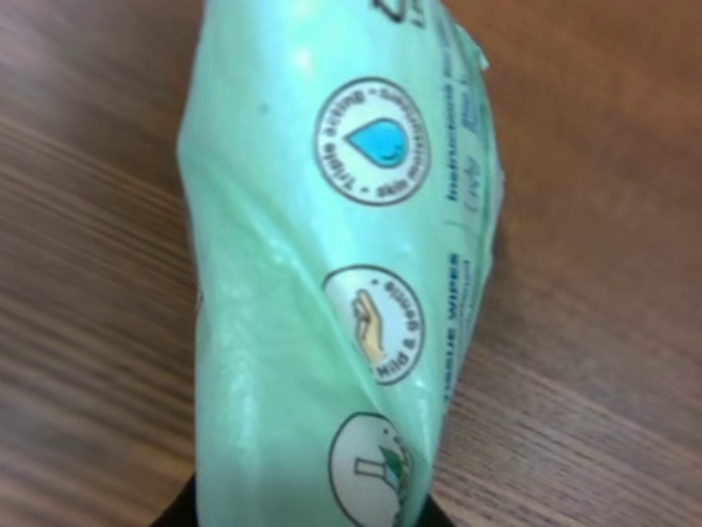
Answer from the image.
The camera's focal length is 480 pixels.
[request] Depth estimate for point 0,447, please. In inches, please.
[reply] approximately 5.2 inches
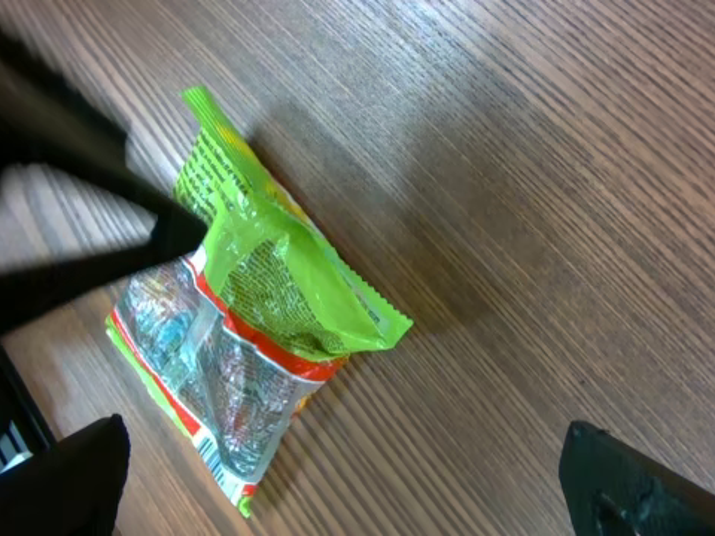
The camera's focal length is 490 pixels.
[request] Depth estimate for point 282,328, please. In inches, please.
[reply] approximately 8.1 inches
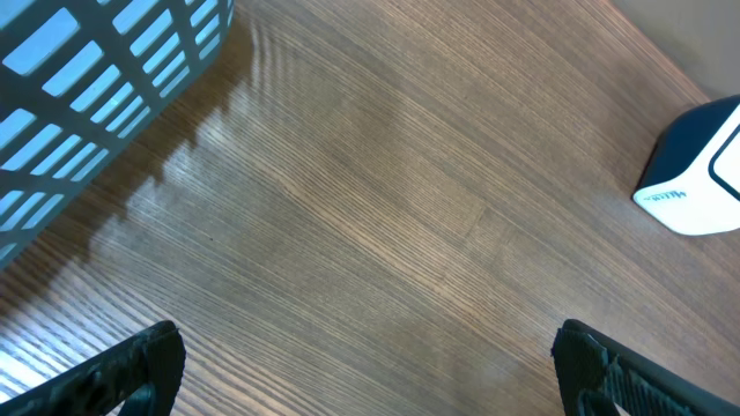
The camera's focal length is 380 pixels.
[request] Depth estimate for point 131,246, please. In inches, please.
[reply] approximately 10.8 inches
